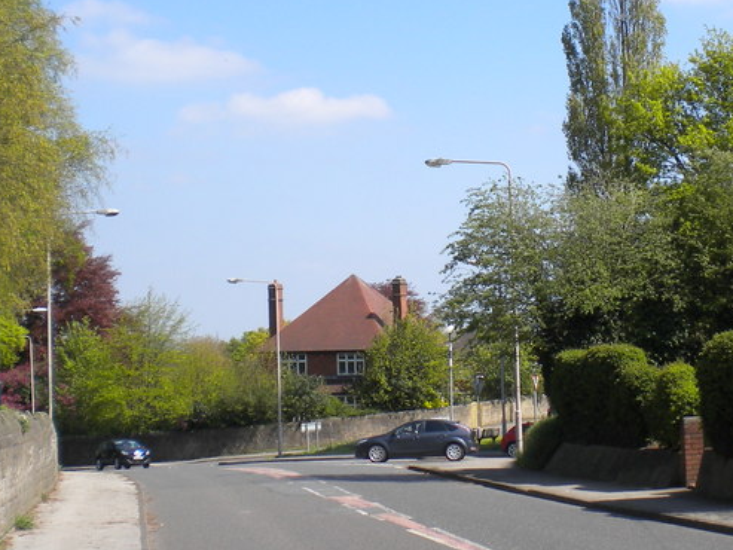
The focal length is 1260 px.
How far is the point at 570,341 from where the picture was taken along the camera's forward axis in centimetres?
3084

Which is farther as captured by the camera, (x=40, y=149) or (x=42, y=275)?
(x=42, y=275)

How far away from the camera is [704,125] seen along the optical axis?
2009 inches

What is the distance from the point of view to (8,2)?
24.5 m

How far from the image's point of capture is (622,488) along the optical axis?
80.9 feet

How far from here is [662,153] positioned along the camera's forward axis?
53393 millimetres

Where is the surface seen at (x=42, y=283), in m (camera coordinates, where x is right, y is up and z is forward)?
(-6.59, -0.18, 26.82)

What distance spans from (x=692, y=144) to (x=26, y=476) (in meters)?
32.9

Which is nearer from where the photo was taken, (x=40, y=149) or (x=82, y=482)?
(x=40, y=149)

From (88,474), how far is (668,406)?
26107mm

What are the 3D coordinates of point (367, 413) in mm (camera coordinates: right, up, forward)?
(135, -8096, 73536)

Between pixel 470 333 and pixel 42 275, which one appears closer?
pixel 42 275

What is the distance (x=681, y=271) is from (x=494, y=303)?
15.2ft

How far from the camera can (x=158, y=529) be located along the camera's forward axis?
21.0 m

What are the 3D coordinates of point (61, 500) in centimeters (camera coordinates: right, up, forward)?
(-650, -486, 2797)

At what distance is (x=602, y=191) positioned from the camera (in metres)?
36.1

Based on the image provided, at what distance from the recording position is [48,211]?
23509 mm

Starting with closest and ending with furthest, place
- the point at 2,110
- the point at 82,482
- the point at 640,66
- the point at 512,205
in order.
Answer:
the point at 2,110 → the point at 512,205 → the point at 82,482 → the point at 640,66

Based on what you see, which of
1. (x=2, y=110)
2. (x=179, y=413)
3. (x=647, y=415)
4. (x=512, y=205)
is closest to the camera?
(x=2, y=110)

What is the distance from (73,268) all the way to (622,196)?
15.2 m

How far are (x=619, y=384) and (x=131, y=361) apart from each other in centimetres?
4622

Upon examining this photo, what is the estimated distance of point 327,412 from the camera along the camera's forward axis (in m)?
71.6

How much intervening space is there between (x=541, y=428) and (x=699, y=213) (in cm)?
670
